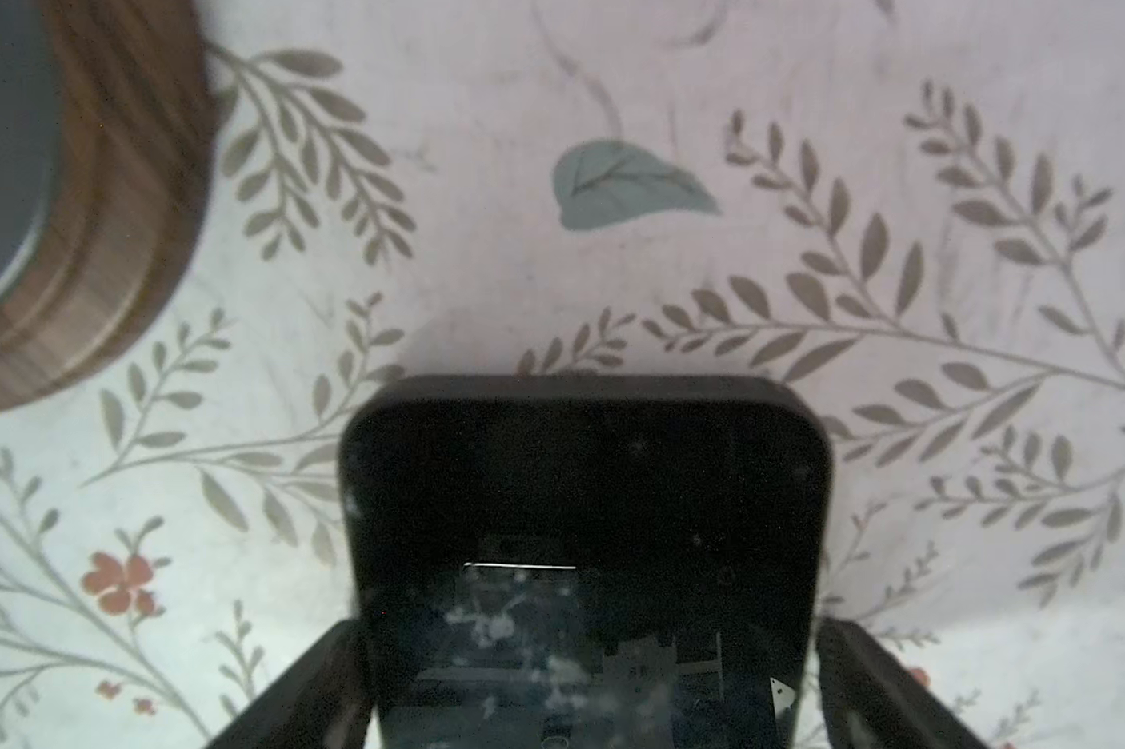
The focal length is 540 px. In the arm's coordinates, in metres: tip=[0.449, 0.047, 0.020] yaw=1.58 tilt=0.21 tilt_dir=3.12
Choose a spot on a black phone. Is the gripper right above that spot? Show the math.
Black phone: pixel (584, 512)
Where the gripper would land: (592, 652)
Offset right in the image ≈ -0.001 m
Offset up in the image ≈ 0.031 m
Image right, in the arm's axes = (cos(yaw), sin(yaw)) = (cos(1.58), sin(1.58)) = (-0.009, 1.000)
Image up, in the arm's axes = (-sin(yaw), cos(yaw)) = (-1.000, -0.009)
Move = offset right × image right + offset up × image up = -0.001 × (-0.009, 1.000) + 0.031 × (-1.000, -0.009) = (-0.031, -0.001) m
New position = tip + move = (0.449, 0.047) + (-0.031, -0.001) = (0.418, 0.046) m
Distance to move = √((-0.031)² + (-0.001)²) = 0.031 m
Lined up (within 0.02 m)? 0.031 ≥ 0.02, so no
